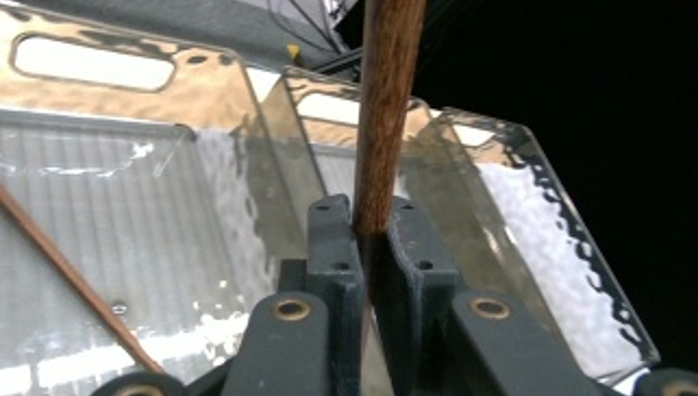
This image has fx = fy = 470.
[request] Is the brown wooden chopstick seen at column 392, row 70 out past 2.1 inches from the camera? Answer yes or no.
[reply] yes
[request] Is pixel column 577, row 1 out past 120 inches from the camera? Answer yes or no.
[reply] no
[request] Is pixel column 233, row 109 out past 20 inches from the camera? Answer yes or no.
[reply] no
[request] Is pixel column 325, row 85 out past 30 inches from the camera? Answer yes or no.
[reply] no
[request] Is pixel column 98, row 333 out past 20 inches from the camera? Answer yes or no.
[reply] no
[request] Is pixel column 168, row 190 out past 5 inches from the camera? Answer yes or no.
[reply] yes
